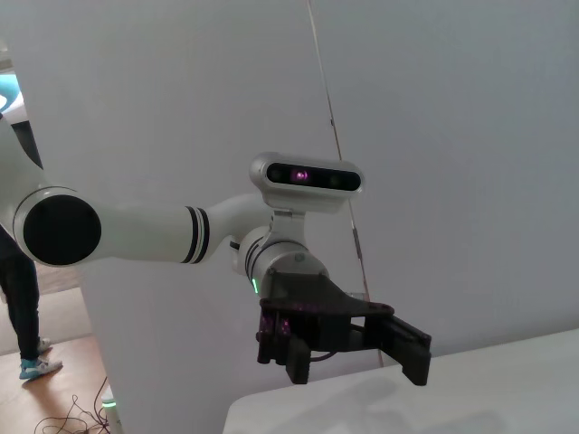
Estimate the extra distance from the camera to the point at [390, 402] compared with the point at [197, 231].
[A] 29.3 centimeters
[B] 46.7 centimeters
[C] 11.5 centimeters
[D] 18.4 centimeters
D
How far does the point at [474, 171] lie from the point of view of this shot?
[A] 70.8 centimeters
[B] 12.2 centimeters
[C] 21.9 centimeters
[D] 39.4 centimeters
A
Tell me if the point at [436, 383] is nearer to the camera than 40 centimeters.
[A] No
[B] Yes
A
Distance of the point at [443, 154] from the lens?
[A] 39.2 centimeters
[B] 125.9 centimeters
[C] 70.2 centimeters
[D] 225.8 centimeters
C
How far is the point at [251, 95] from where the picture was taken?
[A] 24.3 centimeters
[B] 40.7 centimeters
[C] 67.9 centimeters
C
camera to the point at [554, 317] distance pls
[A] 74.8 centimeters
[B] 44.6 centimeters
A
